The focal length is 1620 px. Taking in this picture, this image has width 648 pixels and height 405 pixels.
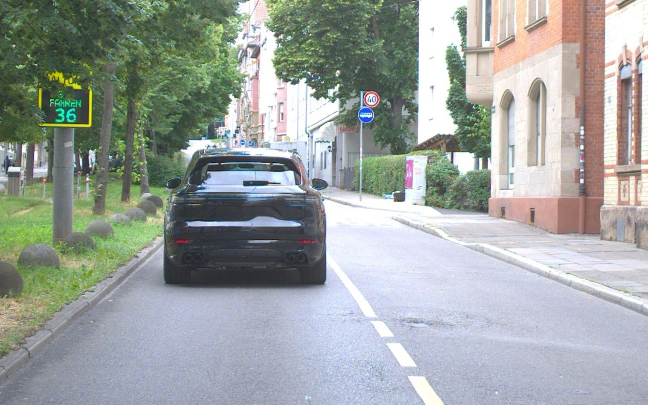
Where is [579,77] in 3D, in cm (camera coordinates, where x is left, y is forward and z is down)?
(-549, 3487, -268)

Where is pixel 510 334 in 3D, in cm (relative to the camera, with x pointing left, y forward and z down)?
(-168, 1462, 118)

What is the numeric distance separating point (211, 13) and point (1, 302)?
78.8 feet

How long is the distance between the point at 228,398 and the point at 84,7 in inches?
503

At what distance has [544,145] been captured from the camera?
3880 cm

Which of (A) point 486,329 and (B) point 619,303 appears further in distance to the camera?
(B) point 619,303

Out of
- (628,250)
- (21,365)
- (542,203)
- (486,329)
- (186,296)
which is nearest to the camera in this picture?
(21,365)

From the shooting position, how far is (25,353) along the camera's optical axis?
12.0 m

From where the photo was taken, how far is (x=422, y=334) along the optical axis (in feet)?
47.0

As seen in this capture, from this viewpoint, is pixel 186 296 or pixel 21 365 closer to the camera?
pixel 21 365

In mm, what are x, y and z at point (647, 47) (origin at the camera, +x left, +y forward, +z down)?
(-5919, 29624, -2811)

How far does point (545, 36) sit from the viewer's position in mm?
38516

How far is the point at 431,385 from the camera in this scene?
1113 centimetres

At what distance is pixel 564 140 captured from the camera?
119ft

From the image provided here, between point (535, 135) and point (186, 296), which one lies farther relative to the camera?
point (535, 135)

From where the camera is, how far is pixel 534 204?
1553 inches

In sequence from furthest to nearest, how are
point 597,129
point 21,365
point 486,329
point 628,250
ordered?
1. point 597,129
2. point 628,250
3. point 486,329
4. point 21,365

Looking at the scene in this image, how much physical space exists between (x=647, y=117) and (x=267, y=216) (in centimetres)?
1275

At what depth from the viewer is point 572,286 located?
21261mm

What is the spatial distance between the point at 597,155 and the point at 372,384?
79.9 feet

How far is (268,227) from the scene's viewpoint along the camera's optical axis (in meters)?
18.5

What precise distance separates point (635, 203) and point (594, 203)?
14.8 ft

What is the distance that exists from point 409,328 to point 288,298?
11.0ft
